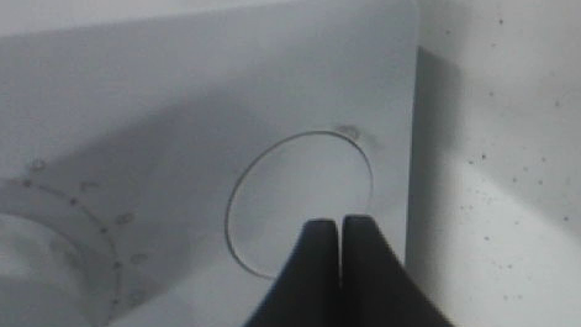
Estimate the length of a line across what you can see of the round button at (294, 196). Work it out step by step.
Real size ≈ 3.2 cm
Edges: (227, 243), (362, 150)
Apparent size = √((362 - 227)² + (243 - 150)²) = 164 px
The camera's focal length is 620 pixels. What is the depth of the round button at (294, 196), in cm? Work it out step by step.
Depth = focal length × real size / apparent size = 620 × 3.2 / 164 = 12.1 cm
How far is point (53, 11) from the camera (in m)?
0.104
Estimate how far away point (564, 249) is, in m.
0.123
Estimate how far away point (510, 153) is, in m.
0.133
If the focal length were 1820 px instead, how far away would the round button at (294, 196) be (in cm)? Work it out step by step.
Depth = focal length × real size / apparent size = 1820 × 3.2 / 164 = 35.5 cm
